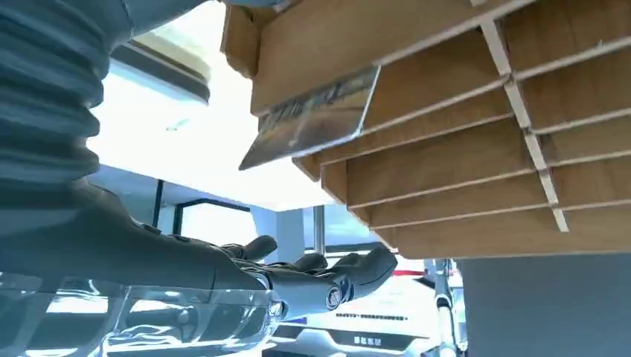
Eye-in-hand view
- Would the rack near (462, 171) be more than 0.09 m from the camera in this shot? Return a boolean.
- True
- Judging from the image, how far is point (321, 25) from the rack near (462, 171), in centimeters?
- Best guess: 9.3 cm.
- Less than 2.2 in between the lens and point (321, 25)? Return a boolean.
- False
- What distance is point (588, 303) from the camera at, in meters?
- 0.231 m from the camera.
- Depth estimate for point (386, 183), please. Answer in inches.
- About 7.1 in.
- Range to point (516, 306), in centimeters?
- I'd say 25.0 cm.
